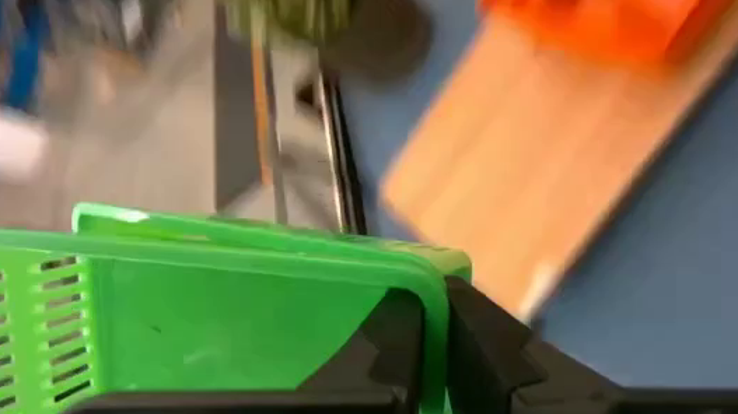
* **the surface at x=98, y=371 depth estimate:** 17.9 cm
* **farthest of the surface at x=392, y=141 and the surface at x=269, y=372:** the surface at x=392, y=141
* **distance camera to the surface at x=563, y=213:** 31.8 cm
